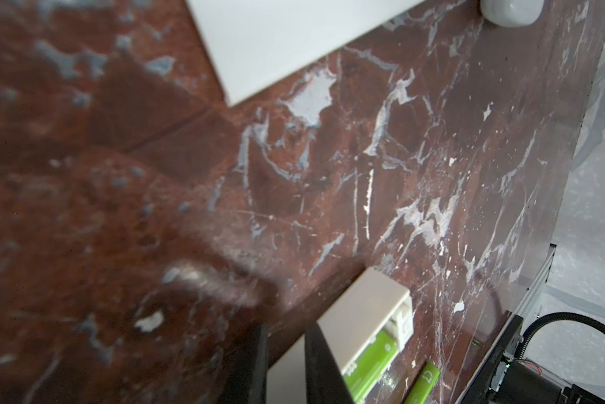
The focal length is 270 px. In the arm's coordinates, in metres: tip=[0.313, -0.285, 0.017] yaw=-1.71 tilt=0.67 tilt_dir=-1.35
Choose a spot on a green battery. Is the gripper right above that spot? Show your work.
Green battery: at (424, 384)
Spot straight below the gripper: (271, 327)
Offset right in the image ≈ 0.135 m
Offset up in the image ≈ -0.114 m
Image right, in the arm's axes = (cos(yaw), sin(yaw)) = (cos(-1.71), sin(-1.71)) = (-0.139, -0.990)
Image up, in the arm's axes = (-sin(yaw), cos(yaw)) = (0.990, -0.139)
Move = offset right · image right + offset up · image up = 0.135 · (-0.139, -0.990) + (-0.114) · (0.990, -0.139) = (-0.132, -0.118) m
Goal = tip + move = (0.313, -0.285) + (-0.132, -0.118) = (0.181, -0.403) m
Length of the move = √((-0.132)² + (-0.118)²) = 0.177 m
Lined up (within 0.02 m)? 0.177 ≥ 0.02, so no
